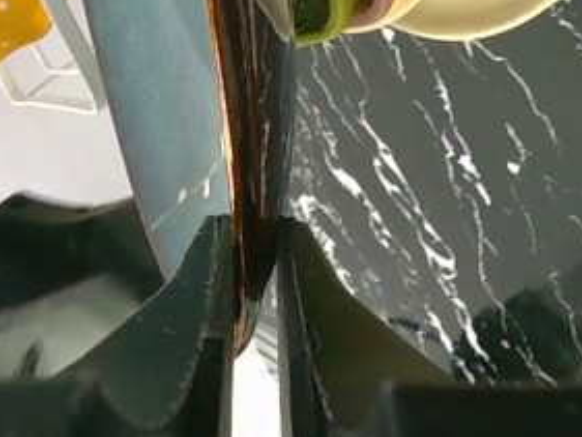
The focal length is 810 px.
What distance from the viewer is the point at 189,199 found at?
0.600ft

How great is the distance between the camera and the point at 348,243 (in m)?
0.550

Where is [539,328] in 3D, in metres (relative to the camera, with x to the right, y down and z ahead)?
(0.122, 0.053, 0.409)

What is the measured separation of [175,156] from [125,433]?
14.1 centimetres

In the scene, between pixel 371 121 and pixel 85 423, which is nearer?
pixel 85 423

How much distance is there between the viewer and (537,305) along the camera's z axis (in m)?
0.398

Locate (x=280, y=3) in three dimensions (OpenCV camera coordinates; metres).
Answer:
(-0.002, -0.038, 0.140)

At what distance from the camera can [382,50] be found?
38.1cm

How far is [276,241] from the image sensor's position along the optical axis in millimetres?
143

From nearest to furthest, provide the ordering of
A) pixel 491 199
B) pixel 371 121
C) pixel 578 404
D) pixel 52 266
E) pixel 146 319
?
pixel 578 404, pixel 146 319, pixel 52 266, pixel 491 199, pixel 371 121

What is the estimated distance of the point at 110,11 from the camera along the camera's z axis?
177mm

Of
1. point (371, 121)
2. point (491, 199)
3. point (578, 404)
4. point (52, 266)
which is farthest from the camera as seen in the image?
point (371, 121)

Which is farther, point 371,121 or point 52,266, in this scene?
point 371,121

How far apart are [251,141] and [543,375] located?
34.3cm

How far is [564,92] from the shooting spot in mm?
297

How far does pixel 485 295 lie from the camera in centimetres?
43.4

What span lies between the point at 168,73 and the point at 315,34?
43 millimetres

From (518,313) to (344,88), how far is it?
0.145m

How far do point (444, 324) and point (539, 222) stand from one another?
15.3 cm

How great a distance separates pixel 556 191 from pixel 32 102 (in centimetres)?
37.0

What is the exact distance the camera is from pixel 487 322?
44.9cm

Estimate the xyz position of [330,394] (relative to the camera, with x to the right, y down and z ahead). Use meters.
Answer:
(0.003, 0.015, 0.072)

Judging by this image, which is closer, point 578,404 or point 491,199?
point 578,404
